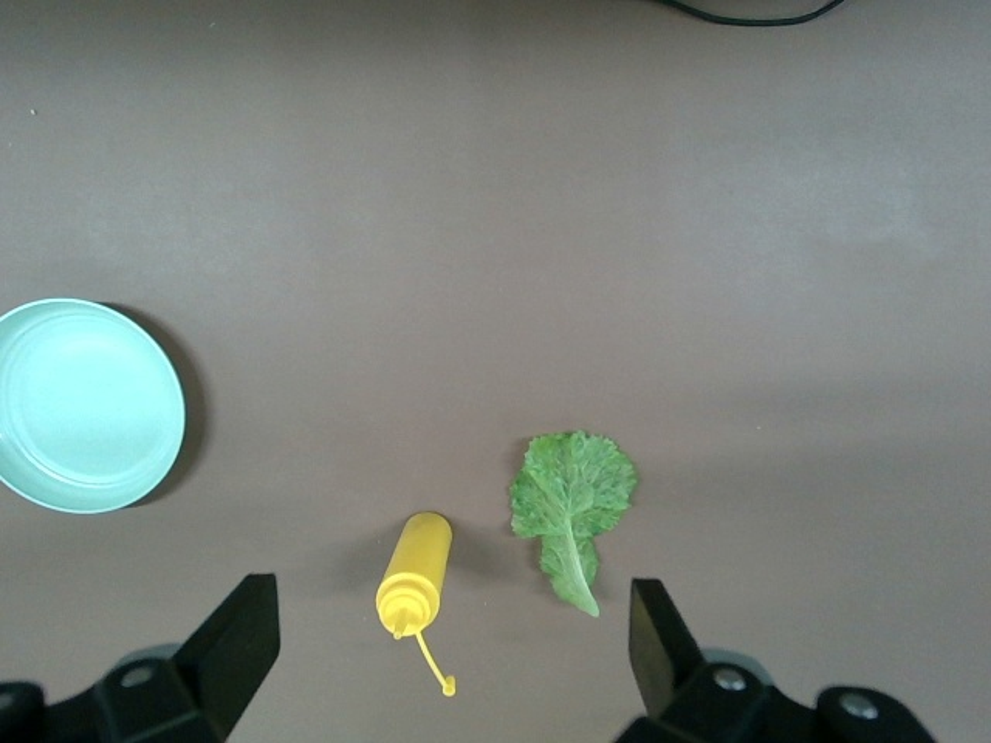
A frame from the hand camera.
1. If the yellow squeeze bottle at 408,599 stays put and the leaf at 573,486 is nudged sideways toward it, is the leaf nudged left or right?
left
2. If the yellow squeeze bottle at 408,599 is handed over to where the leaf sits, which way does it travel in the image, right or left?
right
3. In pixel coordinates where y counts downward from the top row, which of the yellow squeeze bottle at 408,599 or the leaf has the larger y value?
the yellow squeeze bottle
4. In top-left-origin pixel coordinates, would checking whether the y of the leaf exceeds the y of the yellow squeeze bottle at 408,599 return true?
no
